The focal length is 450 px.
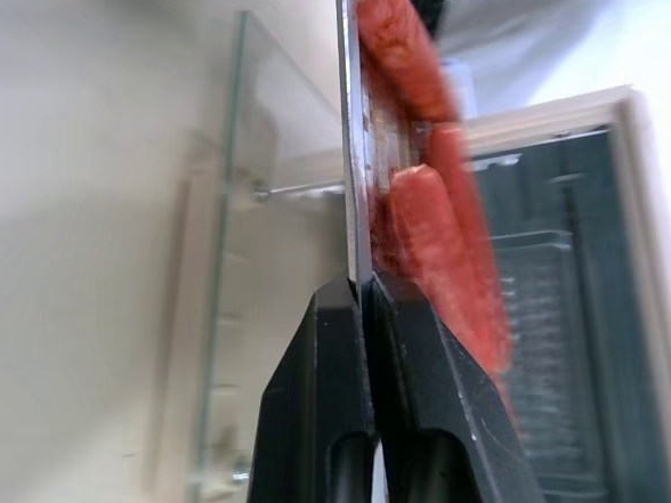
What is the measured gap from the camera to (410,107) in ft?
0.519

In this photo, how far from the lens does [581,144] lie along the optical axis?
0.813 feet

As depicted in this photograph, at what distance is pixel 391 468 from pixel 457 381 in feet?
0.051

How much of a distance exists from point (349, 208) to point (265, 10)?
24.9 cm

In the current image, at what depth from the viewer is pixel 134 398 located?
0.545ft

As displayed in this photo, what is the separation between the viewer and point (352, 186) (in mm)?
99

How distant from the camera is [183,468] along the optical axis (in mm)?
178

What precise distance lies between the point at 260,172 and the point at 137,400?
13.9 cm

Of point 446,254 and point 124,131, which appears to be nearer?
point 446,254

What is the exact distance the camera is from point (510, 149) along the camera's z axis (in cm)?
27.1

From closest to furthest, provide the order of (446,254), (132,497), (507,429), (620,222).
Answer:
(507,429) < (446,254) < (132,497) < (620,222)

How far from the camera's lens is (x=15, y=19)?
0.484ft

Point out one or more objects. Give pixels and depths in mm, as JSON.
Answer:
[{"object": "lowered door", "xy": [221, 260], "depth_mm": 215}]

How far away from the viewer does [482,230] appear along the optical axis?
16.8cm

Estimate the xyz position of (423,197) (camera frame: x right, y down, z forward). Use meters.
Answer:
(0.022, -0.013, 0.113)

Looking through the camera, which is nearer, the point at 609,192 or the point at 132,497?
the point at 132,497

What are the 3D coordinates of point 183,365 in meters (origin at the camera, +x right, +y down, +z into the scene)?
(-0.063, 0.047, 0.187)

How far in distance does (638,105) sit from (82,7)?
25.6 cm
